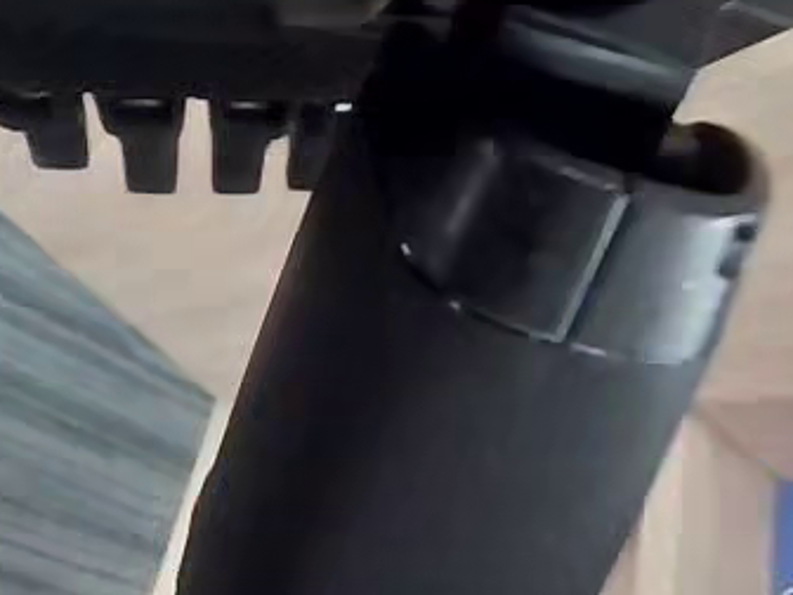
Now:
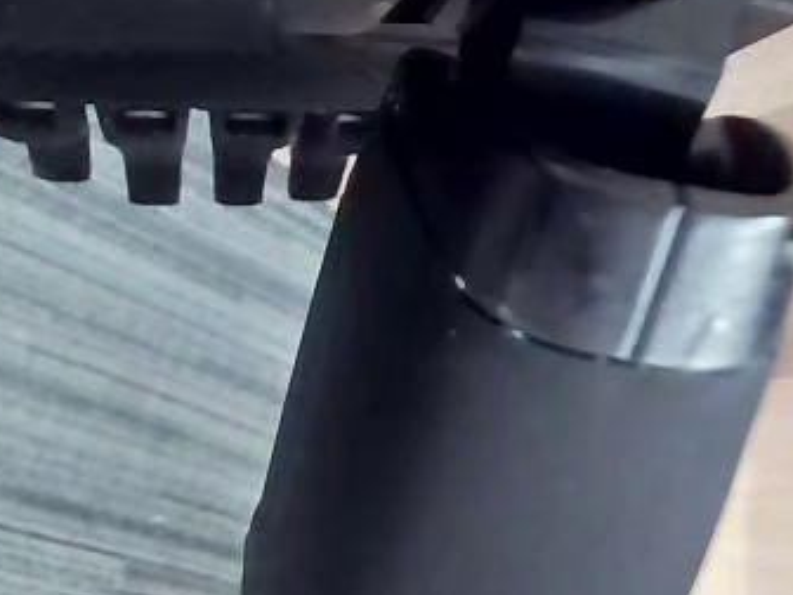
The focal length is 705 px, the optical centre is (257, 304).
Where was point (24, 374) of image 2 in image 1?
out of view
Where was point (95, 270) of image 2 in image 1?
out of view
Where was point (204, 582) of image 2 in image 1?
out of view
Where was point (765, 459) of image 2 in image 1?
out of view
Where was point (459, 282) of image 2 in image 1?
on the gripper
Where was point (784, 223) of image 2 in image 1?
on the gripper
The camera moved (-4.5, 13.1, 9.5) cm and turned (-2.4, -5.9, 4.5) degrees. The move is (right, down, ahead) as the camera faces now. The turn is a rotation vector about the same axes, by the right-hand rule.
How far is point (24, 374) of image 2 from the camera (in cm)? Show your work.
In image 1: out of view, so can't triangulate
Depth ~ 49.8 cm
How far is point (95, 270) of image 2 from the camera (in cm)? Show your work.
In image 1: out of view, so can't triangulate
Depth ~ 53.3 cm
